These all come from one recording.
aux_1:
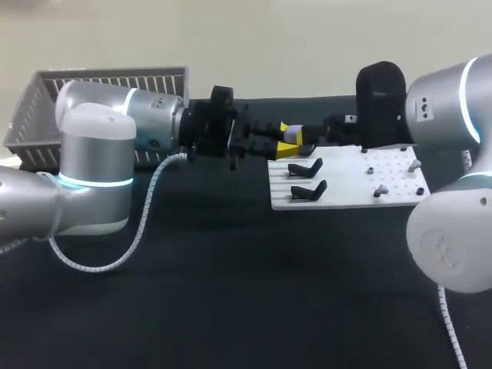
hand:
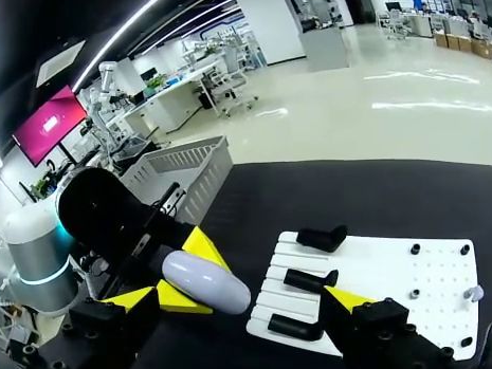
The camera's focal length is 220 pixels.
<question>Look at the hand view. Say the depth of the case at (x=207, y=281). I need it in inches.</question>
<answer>Roughly 4.5 inches</answer>
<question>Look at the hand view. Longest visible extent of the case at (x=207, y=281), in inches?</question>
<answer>Roughly 2.2 inches</answer>
